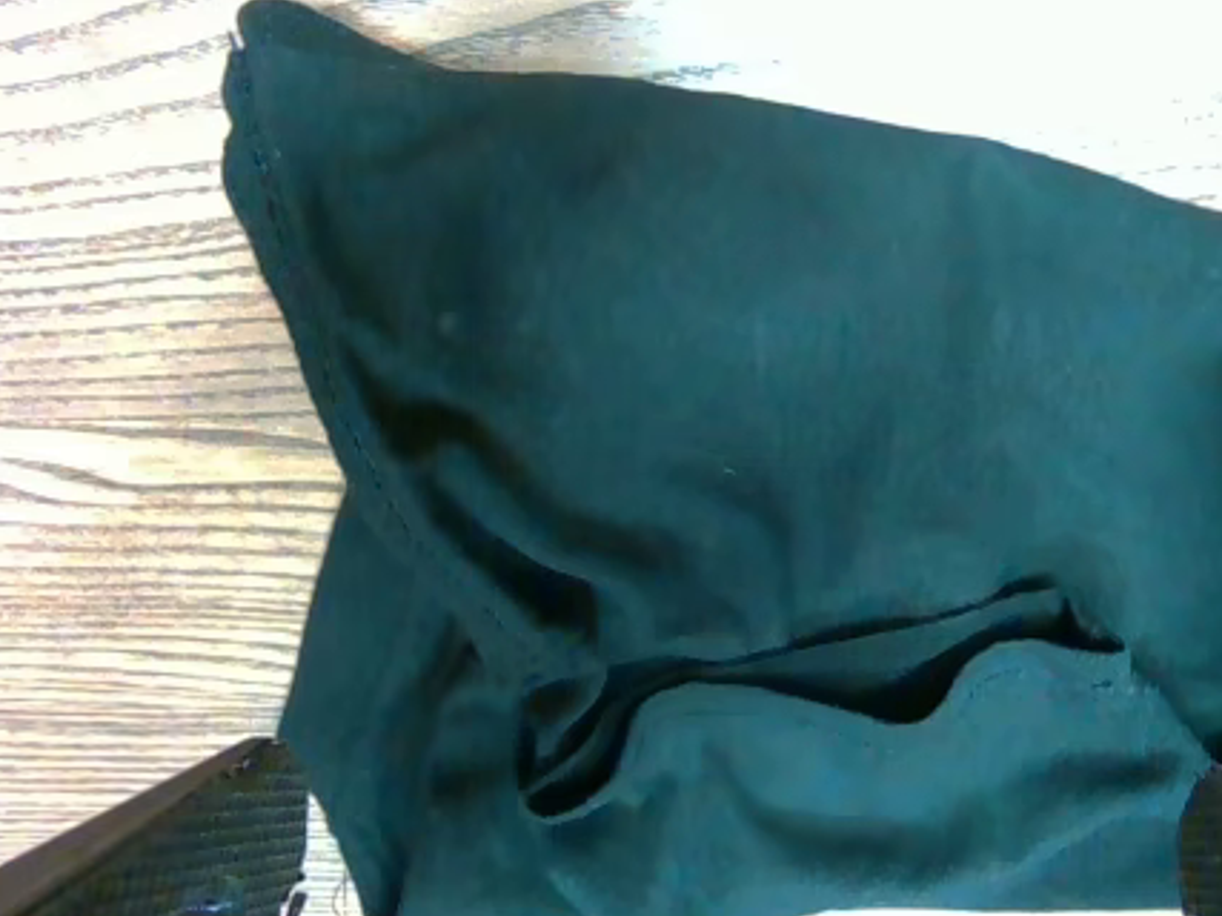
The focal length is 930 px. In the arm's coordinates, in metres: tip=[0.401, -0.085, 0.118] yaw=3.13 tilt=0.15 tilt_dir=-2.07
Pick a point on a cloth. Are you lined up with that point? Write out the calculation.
Cloth: pixel (948, 488)
Spot straight below the gripper: (710, 459)
Offset right in the picture ≈ 0.052 m
Offset up in the picture ≈ -0.006 m
Picture right, in the arm's axes = (cos(yaw), sin(yaw)) = (cos(3.13), sin(3.13)) = (-1.000, 0.012)
Picture up, in the arm's axes = (-sin(yaw), cos(yaw)) = (-0.012, -1.000)
Move = offset right × picture right + offset up × picture up = 0.052 × (-1.000, 0.012) + (-0.006) × (-0.012, -1.000) = (-0.052, 0.007) m
Goal = tip + move = (0.401, -0.085) + (-0.052, 0.007) = (0.349, -0.078) m
Length of the move = √((-0.052)² + 0.007²) = 0.052 m
Lined up (within 0.02 m)? 0.052 ≥ 0.02, so no
